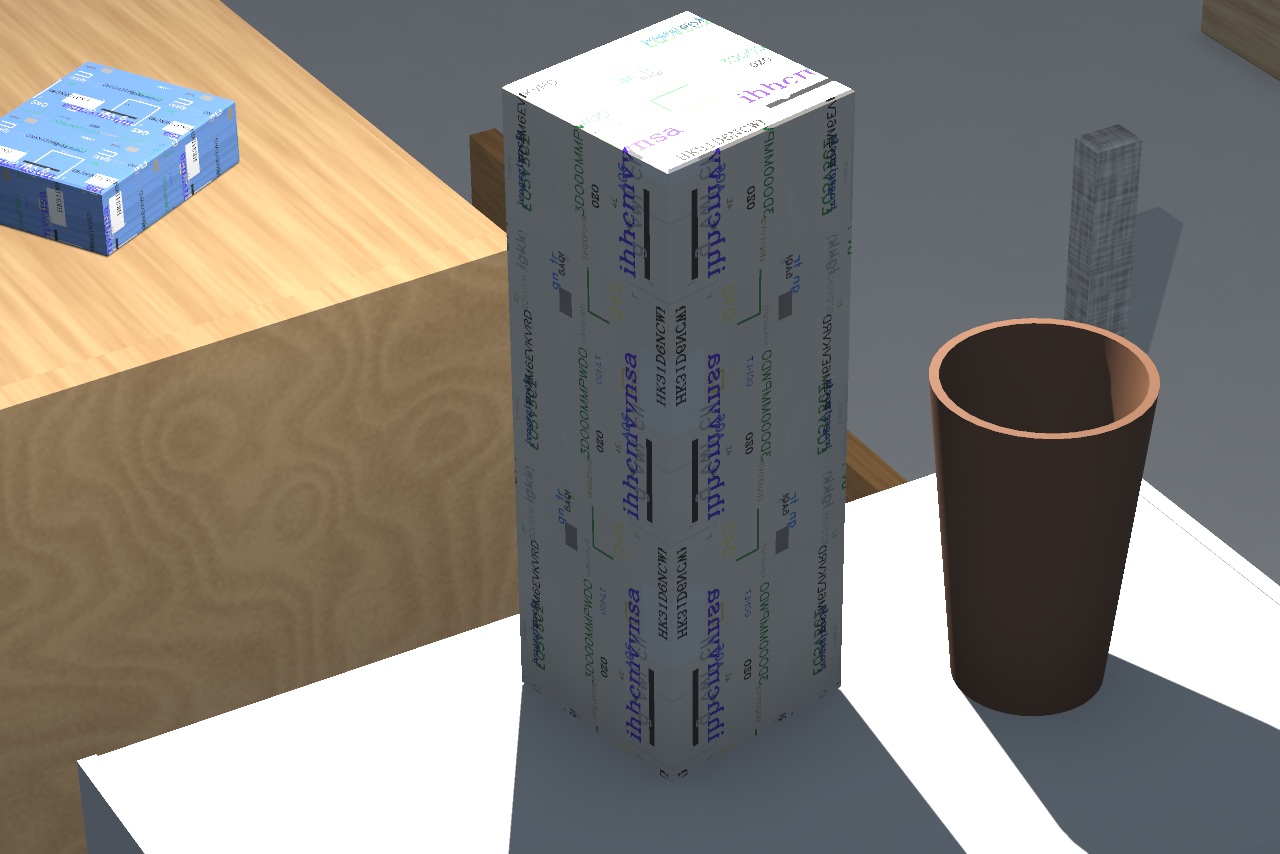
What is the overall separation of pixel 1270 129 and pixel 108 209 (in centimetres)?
296.6

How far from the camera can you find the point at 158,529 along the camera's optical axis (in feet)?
4.663

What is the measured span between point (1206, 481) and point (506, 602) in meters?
2.166

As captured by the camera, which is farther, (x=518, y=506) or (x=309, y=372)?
(x=309, y=372)

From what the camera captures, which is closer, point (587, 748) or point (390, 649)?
point (587, 748)

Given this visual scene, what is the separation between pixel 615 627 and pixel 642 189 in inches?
6.06

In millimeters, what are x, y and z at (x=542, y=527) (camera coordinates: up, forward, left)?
(-30, 1088, 29)

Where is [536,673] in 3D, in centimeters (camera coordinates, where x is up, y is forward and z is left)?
(-7.6, 112.2, 3.2)

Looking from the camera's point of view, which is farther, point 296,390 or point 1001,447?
point 296,390

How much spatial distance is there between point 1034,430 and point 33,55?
0.642 m

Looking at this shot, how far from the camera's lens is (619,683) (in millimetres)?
1088

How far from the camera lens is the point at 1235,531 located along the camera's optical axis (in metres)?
3.541

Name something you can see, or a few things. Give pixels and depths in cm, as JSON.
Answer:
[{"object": "box", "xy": [679, 385], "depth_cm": 101.4}]

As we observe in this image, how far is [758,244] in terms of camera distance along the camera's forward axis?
1013mm

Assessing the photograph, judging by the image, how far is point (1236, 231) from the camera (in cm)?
404.0

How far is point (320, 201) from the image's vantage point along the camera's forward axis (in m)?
1.489

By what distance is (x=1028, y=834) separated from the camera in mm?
1066

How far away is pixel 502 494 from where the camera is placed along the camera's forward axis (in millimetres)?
1511
